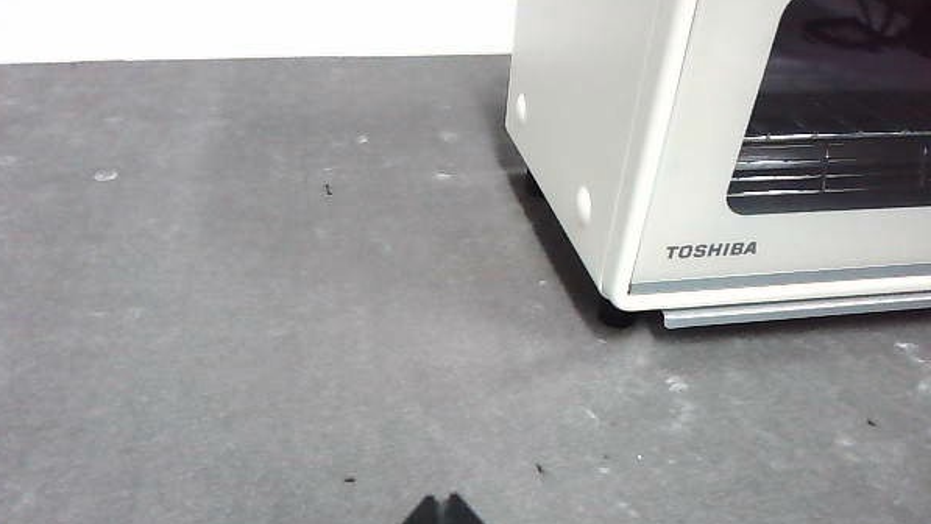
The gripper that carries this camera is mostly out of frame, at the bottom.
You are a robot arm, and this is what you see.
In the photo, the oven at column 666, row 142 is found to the right of the gripper.
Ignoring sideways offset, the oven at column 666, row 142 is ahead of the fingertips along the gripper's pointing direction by 17.4 cm.
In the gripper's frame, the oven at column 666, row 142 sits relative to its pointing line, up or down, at 4.8 cm up.
